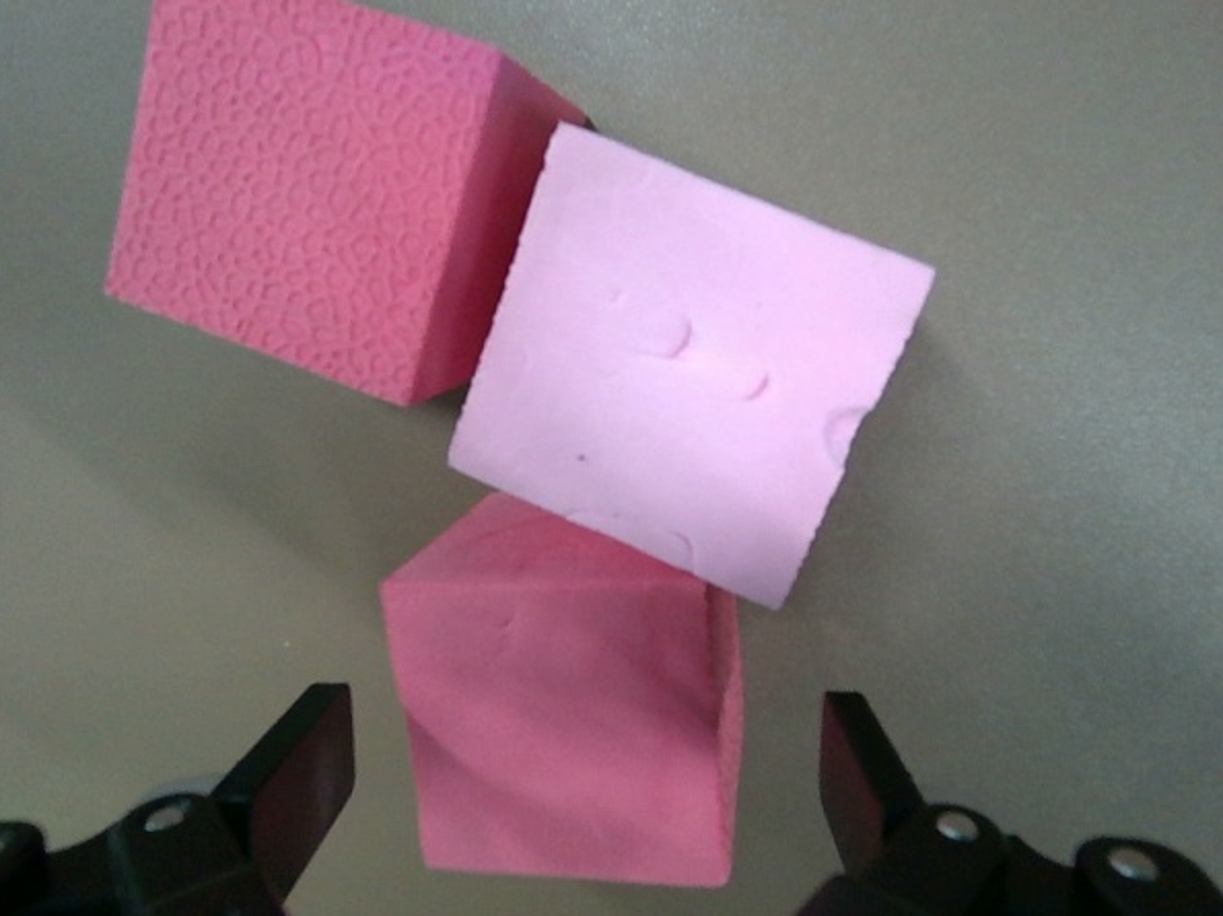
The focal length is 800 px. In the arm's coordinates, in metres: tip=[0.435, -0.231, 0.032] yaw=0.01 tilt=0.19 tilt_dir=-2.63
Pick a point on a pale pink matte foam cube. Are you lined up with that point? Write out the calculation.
Pale pink matte foam cube: at (694, 348)
Spot straight below the gripper: (588, 732)
Error right in the picture ≈ 0.025 m
Error up in the picture ≈ 0.081 m
Picture right, in the arm's axes = (cos(yaw), sin(yaw)) = (cos(0.01), sin(0.01)) = (1.000, 0.010)
Picture up, in the arm's axes = (-sin(yaw), cos(yaw)) = (-0.010, 1.000)
Move = error right · picture right + error up · picture up = 0.025 · (1.000, 0.010) + 0.081 · (-0.010, 1.000) = (0.024, 0.081) m
New position = tip + move = (0.435, -0.231) + (0.024, 0.081) = (0.459, -0.150) m
Distance to move = √(0.024² + 0.081²) = 0.084 m
Lined up (within 0.02 m)? 0.084 ≥ 0.02, so no
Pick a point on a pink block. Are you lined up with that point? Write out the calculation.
Pink block: at (336, 153)
Spot straight below the gripper: (588, 732)
Error right in the picture ≈ -0.033 m
Error up in the picture ≈ 0.112 m
Picture right, in the arm's axes = (cos(yaw), sin(yaw)) = (cos(0.01), sin(0.01)) = (1.000, 0.010)
Picture up, in the arm's axes = (-sin(yaw), cos(yaw)) = (-0.010, 1.000)
Move = error right · picture right + error up · picture up = -0.033 · (1.000, 0.010) + 0.112 · (-0.010, 1.000) = (-0.034, 0.112) m
New position = tip + move = (0.435, -0.231) + (-0.034, 0.112) = (0.401, -0.119) m
Distance to move = √((-0.034)² + 0.112²) = 0.117 m
Lined up (within 0.02 m)? 0.117 ≥ 0.02, so no
